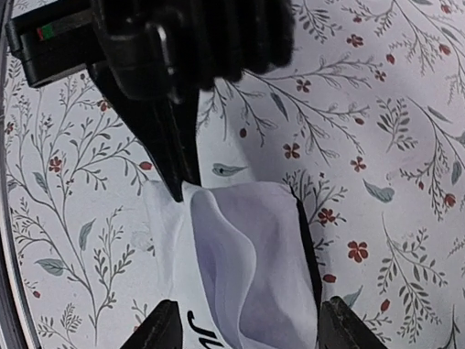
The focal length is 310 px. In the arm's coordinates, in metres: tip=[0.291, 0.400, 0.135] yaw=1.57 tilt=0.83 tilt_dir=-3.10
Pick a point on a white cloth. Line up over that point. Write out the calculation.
White cloth: at (232, 265)
Where the gripper would land: (257, 295)
Gap right in the image ≈ -0.011 m
Gap up in the image ≈ 0.019 m
Image right, in the arm's axes = (cos(yaw), sin(yaw)) = (cos(1.57), sin(1.57)) = (0.001, 1.000)
Image up, in the arm's axes = (-sin(yaw), cos(yaw)) = (-1.000, 0.001)
Move = gap right * image right + gap up * image up = -0.011 * (0.001, 1.000) + 0.019 * (-1.000, 0.001) = (-0.019, -0.011) m
Goal = tip + move = (0.291, 0.400) + (-0.019, -0.011) = (0.272, 0.389) m
Distance to move = sqrt((-0.019)^2 + (-0.011)^2) = 0.022 m
Lined up before moving (within 0.02 m)? 0.022 >= 0.02, so no
